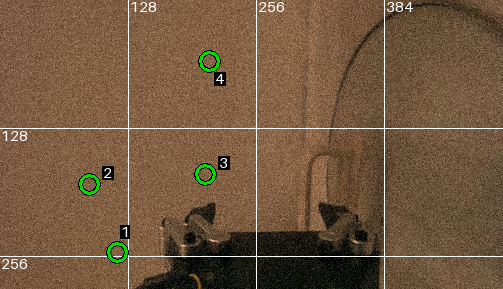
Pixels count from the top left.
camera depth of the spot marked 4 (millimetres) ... 520
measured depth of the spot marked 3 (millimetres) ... 568
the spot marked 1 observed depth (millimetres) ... 608
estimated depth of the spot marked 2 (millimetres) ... 574
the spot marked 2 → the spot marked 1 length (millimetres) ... 175
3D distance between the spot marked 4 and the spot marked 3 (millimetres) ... 238
